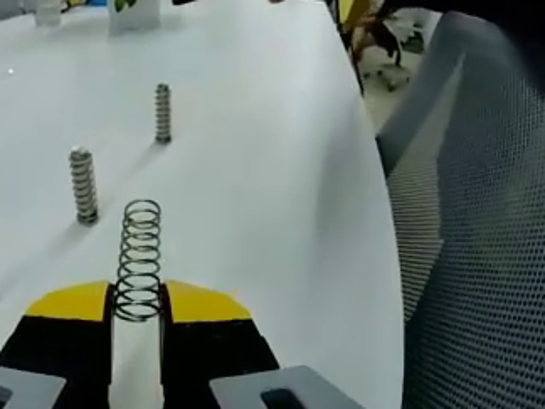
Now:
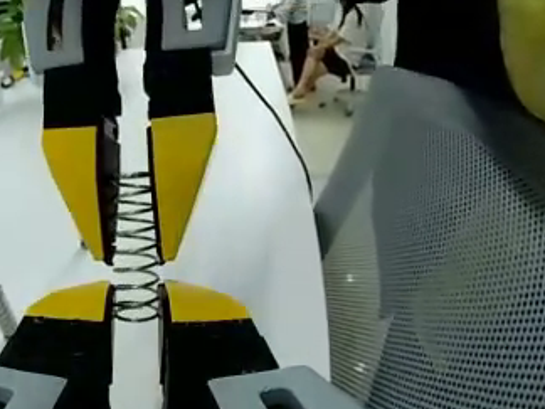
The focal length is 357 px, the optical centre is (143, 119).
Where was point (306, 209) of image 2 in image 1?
[371, 138]
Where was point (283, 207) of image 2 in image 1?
[349, 133]
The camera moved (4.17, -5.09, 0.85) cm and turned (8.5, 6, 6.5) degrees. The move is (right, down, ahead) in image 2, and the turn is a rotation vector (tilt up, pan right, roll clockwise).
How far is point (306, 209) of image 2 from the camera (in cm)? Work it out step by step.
Same point in image 1: (371, 138)
Lens distortion: too large to triangulate
Estimated depth ≈ 34.3 cm
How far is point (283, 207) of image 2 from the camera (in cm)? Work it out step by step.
Same point in image 1: (349, 133)
Lens distortion: too large to triangulate
Estimated depth ≈ 35.6 cm
